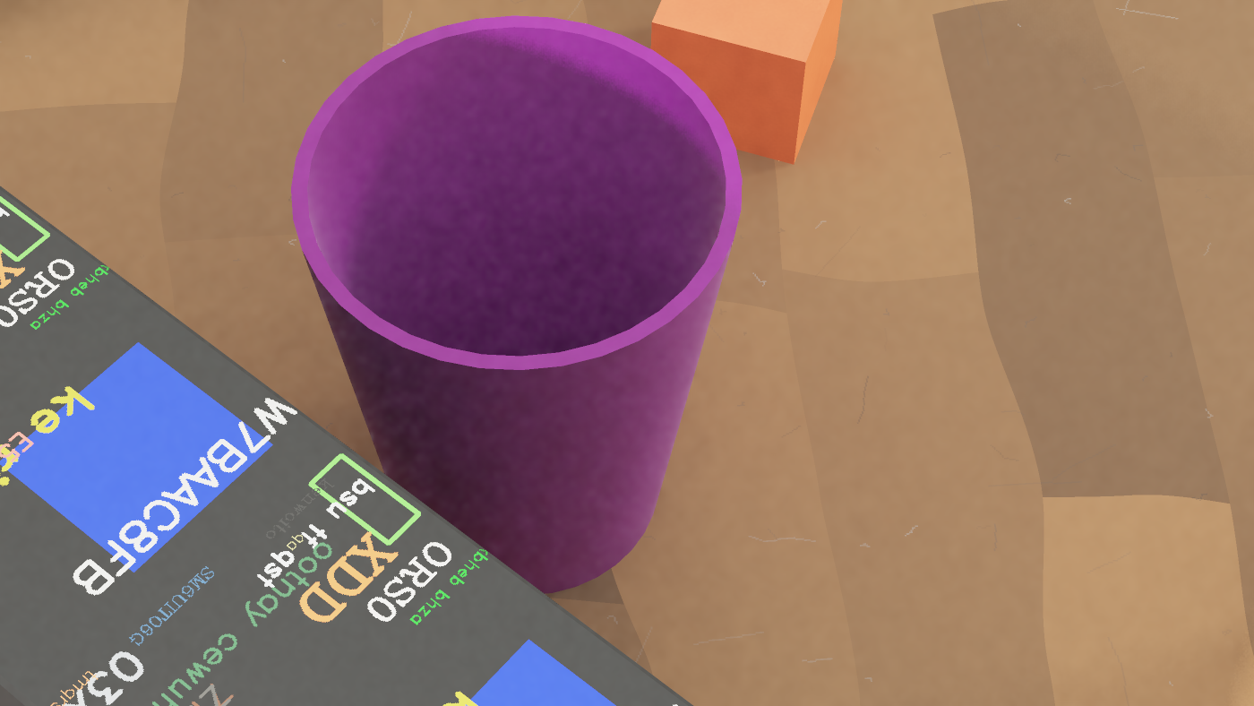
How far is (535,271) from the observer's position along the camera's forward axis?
1.713ft

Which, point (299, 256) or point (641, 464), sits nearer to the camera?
point (641, 464)

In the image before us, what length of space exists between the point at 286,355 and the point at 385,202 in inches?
3.11

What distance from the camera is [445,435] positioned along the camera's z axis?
0.454 m

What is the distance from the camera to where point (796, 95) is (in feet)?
1.860

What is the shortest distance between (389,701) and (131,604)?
0.122ft

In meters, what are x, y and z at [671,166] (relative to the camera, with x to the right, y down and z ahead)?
(0.009, -0.037, 0.478)

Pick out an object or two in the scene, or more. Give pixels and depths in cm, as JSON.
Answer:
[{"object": "cube", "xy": [754, 63], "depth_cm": 56.3}]

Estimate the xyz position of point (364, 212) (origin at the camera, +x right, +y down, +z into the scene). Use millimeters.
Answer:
(-53, -28, 481)

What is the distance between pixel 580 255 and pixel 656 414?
0.062 meters

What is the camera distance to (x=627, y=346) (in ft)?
1.404

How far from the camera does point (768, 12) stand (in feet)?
1.854

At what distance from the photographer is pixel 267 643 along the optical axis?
1.023ft

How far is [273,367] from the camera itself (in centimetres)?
55.1

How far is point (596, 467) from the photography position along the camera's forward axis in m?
0.468

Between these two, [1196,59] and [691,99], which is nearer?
[691,99]

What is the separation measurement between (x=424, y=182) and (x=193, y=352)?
0.160 metres
